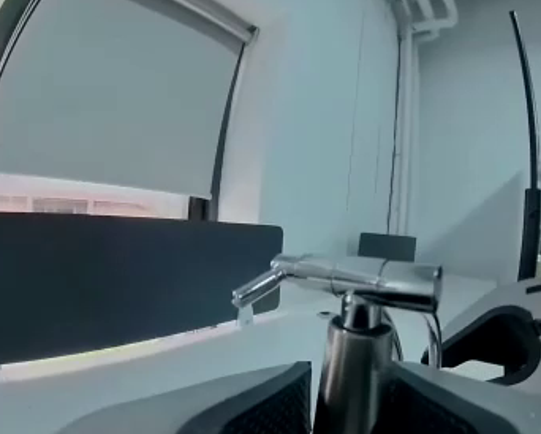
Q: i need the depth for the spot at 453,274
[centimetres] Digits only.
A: 129.1
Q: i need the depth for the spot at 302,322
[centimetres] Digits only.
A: 61.8
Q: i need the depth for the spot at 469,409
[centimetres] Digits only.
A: 3.8
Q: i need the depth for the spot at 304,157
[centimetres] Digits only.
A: 86.1
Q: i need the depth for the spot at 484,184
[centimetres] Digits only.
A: 119.3
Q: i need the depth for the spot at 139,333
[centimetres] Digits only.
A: 44.2
